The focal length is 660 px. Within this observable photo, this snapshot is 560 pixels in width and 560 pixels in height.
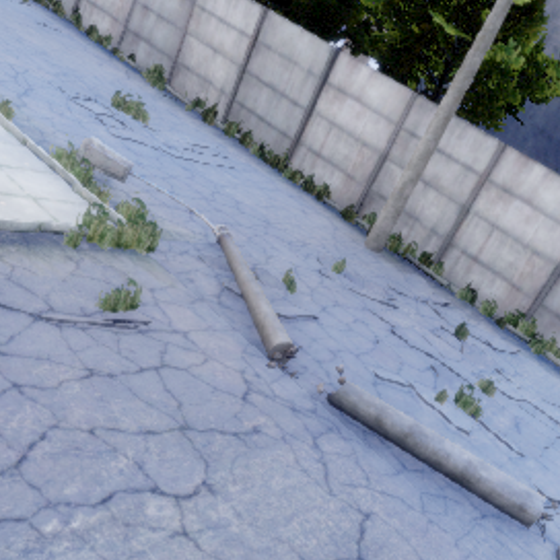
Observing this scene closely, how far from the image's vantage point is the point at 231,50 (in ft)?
71.0

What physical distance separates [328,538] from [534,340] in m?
10.7

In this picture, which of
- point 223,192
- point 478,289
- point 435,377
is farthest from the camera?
point 478,289

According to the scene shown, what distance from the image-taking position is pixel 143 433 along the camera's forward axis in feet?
20.8

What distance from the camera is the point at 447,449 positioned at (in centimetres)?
782

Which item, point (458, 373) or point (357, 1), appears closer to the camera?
point (458, 373)

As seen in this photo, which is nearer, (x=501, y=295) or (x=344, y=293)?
(x=344, y=293)

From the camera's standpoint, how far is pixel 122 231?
977 cm

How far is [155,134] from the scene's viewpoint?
17.0 m

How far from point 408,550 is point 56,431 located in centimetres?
352

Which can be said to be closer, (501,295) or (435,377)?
(435,377)

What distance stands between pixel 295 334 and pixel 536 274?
848 centimetres

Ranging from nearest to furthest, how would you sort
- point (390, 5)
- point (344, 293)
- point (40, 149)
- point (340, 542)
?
1. point (340, 542)
2. point (40, 149)
3. point (344, 293)
4. point (390, 5)

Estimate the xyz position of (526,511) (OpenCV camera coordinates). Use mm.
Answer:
(3008, 2833, 7480)

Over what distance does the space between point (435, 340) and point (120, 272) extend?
6250 millimetres

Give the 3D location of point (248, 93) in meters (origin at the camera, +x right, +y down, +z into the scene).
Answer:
(-0.83, -5.63, 21.35)

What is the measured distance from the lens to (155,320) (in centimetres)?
846

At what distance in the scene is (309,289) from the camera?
39.4 feet

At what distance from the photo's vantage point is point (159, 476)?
5.87 meters

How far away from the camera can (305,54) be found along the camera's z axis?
65.3 ft

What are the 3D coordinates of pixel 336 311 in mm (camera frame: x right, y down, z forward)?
(1045, 602, 11557)

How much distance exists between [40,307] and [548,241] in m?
12.2

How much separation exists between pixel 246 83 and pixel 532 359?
12.4 m
